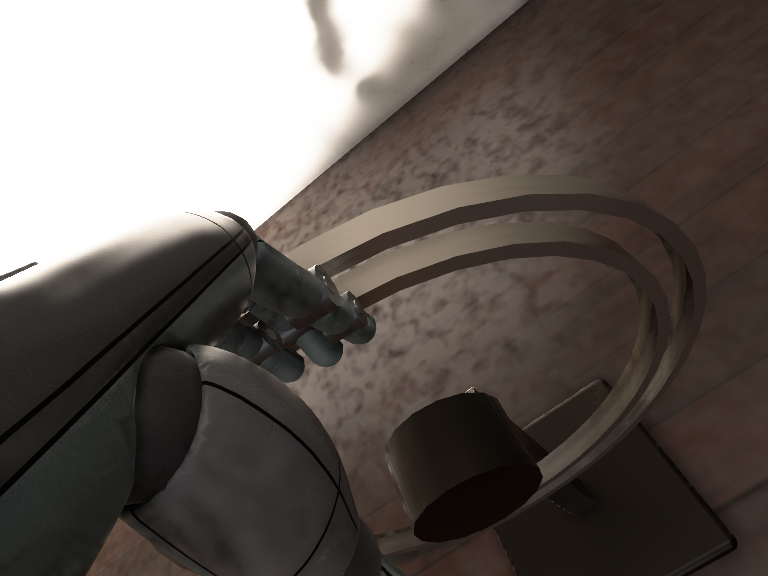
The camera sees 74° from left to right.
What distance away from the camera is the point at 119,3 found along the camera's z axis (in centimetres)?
126.5

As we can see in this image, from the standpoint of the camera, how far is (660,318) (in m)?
0.372

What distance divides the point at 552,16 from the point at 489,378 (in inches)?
44.39

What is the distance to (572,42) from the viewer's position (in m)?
1.390

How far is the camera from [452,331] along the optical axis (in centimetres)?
112.6

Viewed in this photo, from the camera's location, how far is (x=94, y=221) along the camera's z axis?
1.602 m

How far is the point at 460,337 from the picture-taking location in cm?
110.7

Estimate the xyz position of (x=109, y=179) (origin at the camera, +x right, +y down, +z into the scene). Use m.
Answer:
(-0.829, -0.328, 1.534)

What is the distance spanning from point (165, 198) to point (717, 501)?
5.245 feet

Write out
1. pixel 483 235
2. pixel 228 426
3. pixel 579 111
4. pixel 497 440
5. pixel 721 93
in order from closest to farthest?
pixel 228 426, pixel 483 235, pixel 497 440, pixel 721 93, pixel 579 111

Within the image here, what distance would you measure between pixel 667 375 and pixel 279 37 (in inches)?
53.94

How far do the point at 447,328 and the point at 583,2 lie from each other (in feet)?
3.444

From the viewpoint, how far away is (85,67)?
1.329 meters

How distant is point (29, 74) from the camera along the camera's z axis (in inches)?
51.14

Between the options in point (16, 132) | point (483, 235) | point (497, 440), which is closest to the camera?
point (483, 235)

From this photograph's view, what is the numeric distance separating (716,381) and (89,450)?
3.071 feet

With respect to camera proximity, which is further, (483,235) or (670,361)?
(670,361)

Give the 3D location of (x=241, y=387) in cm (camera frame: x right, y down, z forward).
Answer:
(-2.5, 1.7, 8.8)

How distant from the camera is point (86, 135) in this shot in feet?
4.707

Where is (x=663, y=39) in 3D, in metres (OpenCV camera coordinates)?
(0.670, -0.596, 1.217)

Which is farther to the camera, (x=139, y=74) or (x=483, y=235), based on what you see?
(x=139, y=74)

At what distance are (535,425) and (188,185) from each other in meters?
1.288

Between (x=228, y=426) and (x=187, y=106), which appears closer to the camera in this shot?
(x=228, y=426)
